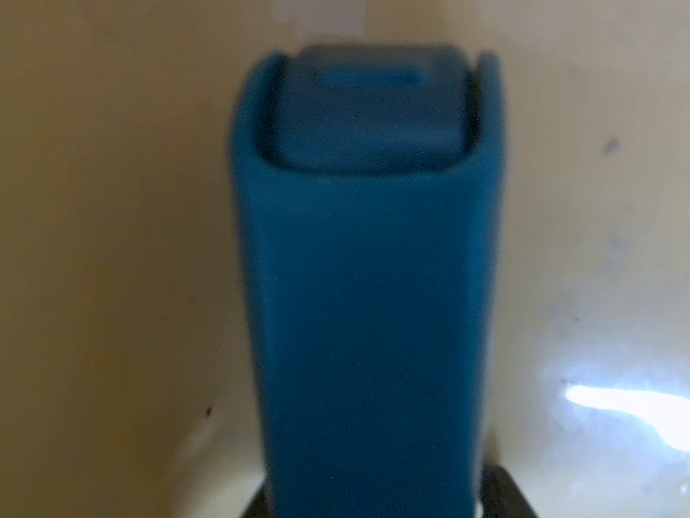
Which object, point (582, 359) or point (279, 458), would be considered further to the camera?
point (582, 359)

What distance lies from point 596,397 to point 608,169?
1.55 inches

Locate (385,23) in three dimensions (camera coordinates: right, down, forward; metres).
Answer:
(0.006, -0.030, 0.062)

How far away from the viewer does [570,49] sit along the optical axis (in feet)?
0.197

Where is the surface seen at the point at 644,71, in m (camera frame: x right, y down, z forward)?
(0.041, -0.024, 0.060)

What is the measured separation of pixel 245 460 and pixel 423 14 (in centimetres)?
8.3

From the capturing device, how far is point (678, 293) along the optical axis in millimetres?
73

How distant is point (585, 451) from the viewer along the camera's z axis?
0.289 ft

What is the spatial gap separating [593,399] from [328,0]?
0.076 m

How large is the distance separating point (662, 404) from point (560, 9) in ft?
0.216

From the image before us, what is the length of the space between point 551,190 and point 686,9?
0.091 ft

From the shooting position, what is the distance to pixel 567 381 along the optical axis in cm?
8.3

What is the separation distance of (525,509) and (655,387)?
0.030 meters

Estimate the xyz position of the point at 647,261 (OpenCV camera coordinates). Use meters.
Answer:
(0.048, 0.000, 0.071)

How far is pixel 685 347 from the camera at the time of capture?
0.251 feet

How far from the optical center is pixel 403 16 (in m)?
0.062

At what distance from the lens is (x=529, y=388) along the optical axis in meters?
0.085

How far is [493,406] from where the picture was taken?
87 millimetres

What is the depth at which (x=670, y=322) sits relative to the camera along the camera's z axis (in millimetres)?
75
